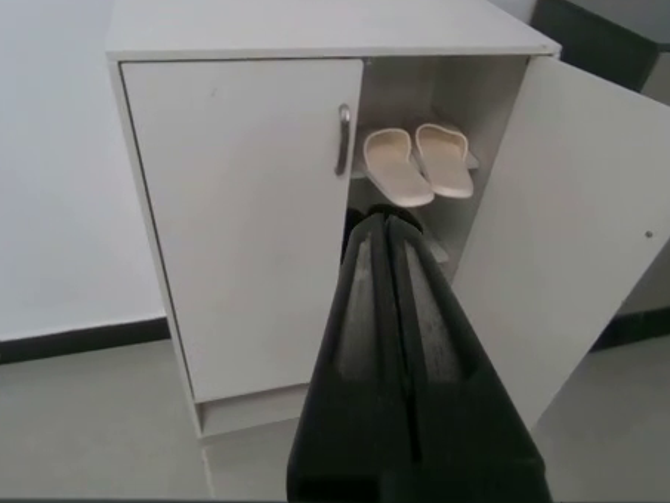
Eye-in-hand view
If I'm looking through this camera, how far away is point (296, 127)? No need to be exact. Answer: 50 centimetres
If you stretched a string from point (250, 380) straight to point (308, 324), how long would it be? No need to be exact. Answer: 15 centimetres
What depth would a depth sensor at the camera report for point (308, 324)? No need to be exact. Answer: 73 centimetres
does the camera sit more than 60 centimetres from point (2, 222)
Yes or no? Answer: yes
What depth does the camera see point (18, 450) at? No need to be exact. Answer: 85 centimetres
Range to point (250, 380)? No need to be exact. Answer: 79 centimetres
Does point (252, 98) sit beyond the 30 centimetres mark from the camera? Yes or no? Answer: yes
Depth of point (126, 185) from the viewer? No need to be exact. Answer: 77 centimetres
